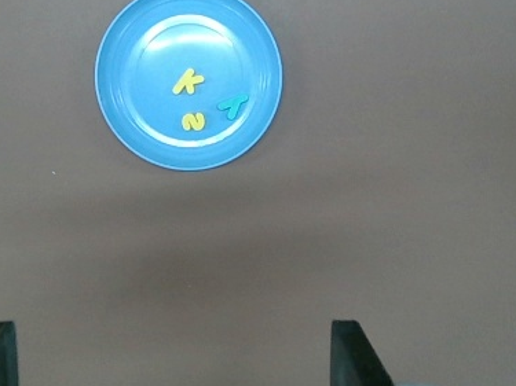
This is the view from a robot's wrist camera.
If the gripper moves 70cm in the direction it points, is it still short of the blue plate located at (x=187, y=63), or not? Nope
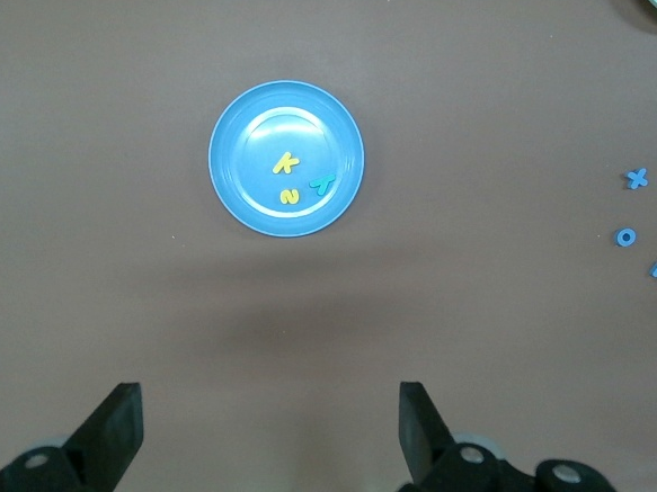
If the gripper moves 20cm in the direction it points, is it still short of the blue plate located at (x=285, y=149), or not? Yep
